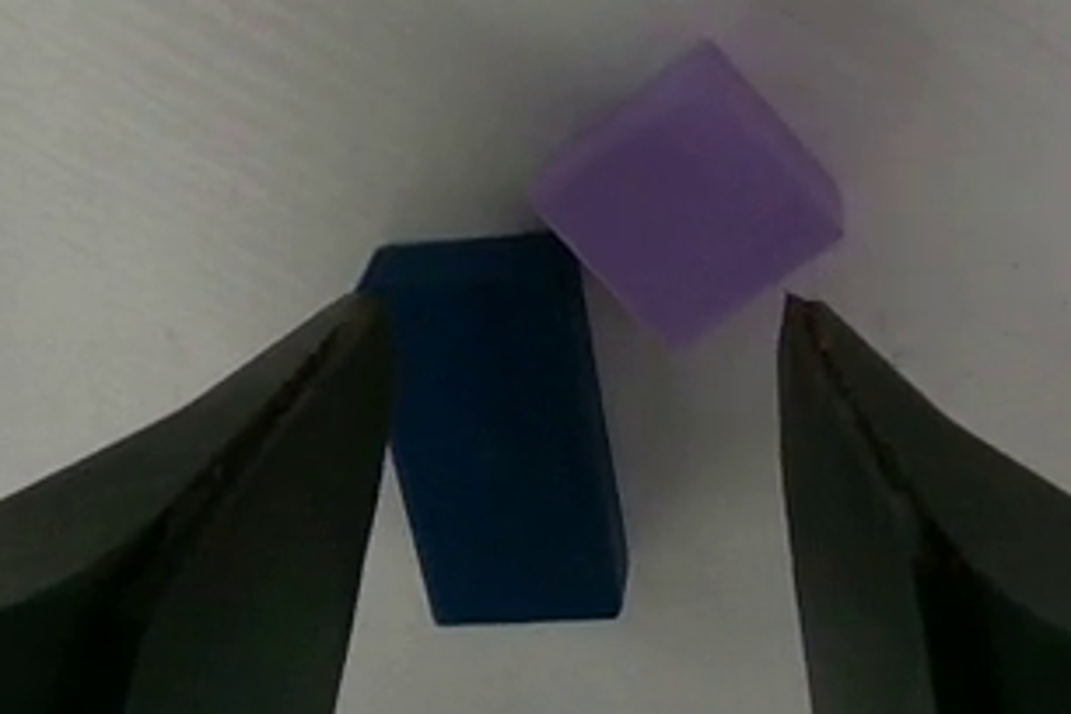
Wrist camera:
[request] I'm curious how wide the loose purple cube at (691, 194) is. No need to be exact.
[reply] 3 centimeters
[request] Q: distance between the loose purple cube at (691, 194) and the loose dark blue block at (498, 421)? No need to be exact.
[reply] 5 centimeters
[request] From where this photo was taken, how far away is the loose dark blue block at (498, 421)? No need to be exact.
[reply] 19 centimeters
